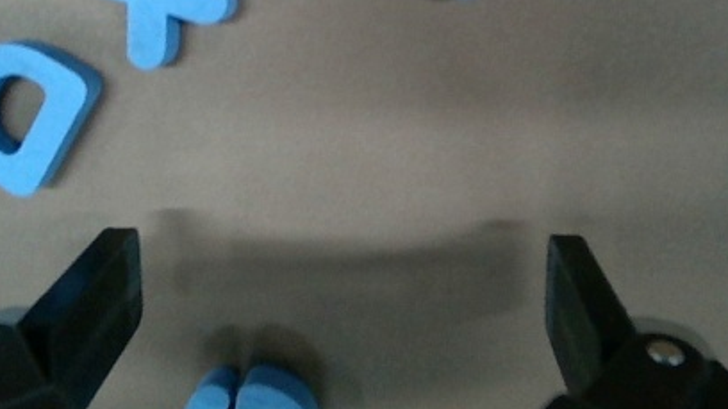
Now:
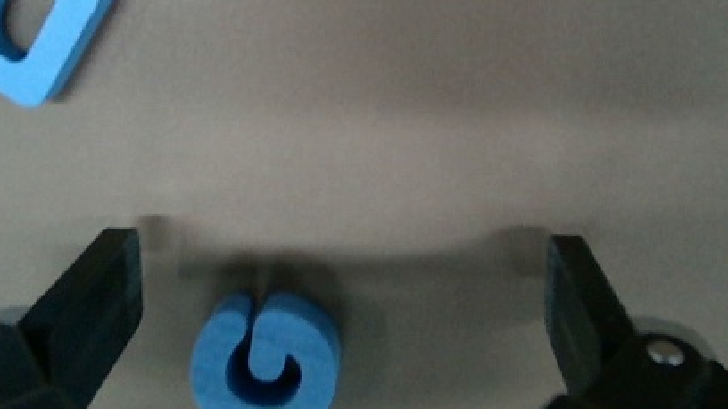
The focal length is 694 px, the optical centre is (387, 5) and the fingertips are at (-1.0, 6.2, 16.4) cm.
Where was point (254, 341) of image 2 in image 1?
out of view
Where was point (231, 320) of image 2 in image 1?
[214, 394]
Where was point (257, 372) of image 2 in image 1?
out of view
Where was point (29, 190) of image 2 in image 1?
[23, 271]
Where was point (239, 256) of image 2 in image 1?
[223, 331]
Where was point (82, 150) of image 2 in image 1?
[73, 233]
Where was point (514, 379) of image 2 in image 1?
out of view
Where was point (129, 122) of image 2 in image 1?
[117, 206]
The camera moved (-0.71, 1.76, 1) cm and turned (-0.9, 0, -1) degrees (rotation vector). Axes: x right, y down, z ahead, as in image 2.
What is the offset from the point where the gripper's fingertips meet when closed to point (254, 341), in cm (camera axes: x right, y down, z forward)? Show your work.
In image 1: out of view, so can't triangulate
Depth: about 14.4 cm
Right of the camera = (x - centre x) * depth / focal length = (254 - 387) * 14.4 / 694 = -2.8 cm
Down from the camera = (y - centre y) * depth / focal length = (341 - 5) * 14.4 / 694 = 7.0 cm
From the fingertips = (right, down, depth) - fingertips = (-2.8, 7.0, 14.4) - (-1.0, 6.2, 16.4) = (-1.8, 0.8, -2.0) cm
If I closed now, would that point be between the fingertips? yes
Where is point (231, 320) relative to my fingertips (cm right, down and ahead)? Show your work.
In image 1: (214, 394)
Lens distortion: small
Corrected for the turn = (214, 394) rotated by (0.9, 0, 1) degrees = (209, 377)
Disparity in y = 377 - 320 = 57 px
Pixels from centre = 377 - 5 = 372 px
Depth = (focal length * move down - pixels from centre * move ahead) / disparity = (694 * 1.76 - 372 * 1) / 57 = (1221.44 - 372) / 57 = 849.44 / 57 = 14.9 cm
Right of the camera = (x - centre x) * depth / focal length = (231 - 387) * 14.9 / 694 = -3.3 cm
Down from the camera = (y - centre y) * depth / focal length = (320 - 5) * 14.9 / 694 = 6.8 cm
From the fingertips = (right, down, depth) - fingertips = (-3.3, 6.8, 14.9) - (-1.0, 6.2, 16.4) = (-2.3, 0.6, -1.5) cm
If I closed now, would that point be between the fingertips? maybe
